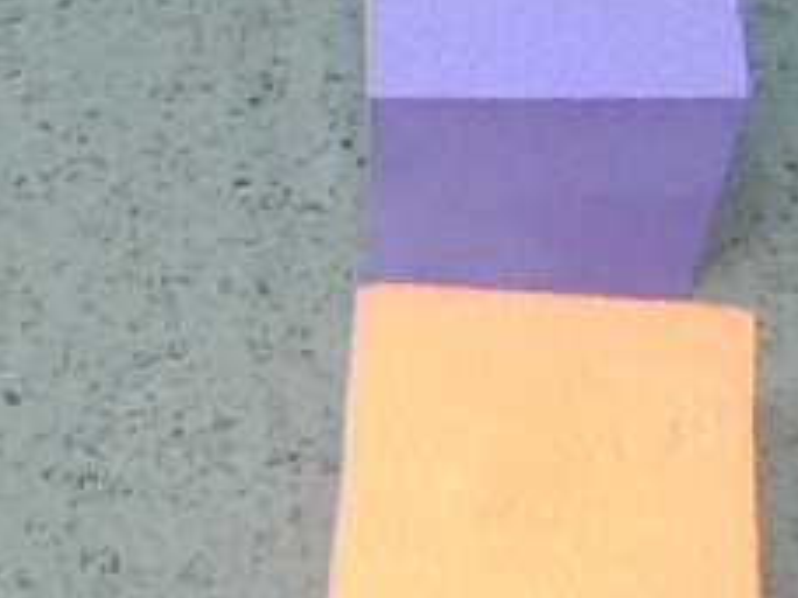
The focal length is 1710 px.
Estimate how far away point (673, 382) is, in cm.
24.7
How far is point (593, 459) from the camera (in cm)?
24.2
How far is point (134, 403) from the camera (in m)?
0.316
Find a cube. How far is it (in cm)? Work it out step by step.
Location: (561, 71)
Opposite edges: (369, 54), (743, 54)
Apparent span = 743 - 369 = 374 px
True span ≈ 6.0 cm
Distance = focal length × true span / apparent span = 1710 × 6.0 / 374 = 27.4 cm
